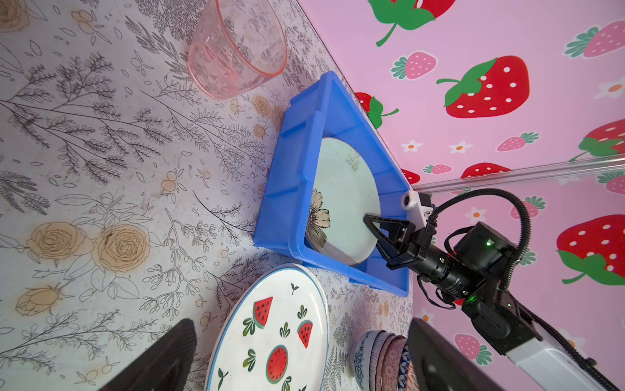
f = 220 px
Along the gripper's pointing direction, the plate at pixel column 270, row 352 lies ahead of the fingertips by 0.109 meters.
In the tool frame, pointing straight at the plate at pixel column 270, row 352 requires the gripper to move down.
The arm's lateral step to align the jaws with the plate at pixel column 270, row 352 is 0.040 meters left.
